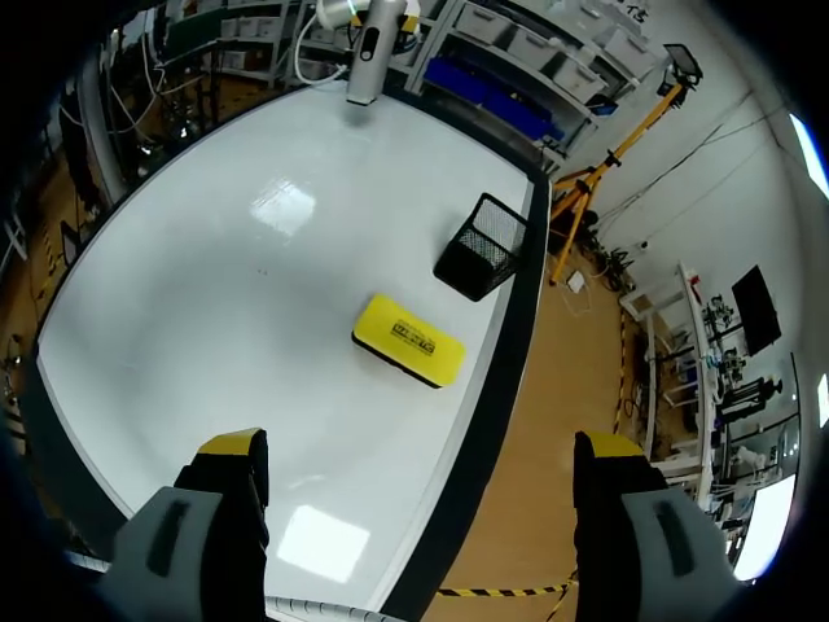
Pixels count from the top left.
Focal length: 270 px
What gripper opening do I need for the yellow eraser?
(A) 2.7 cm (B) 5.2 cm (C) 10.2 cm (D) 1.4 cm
B
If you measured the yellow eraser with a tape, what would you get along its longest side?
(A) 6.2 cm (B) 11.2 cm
B
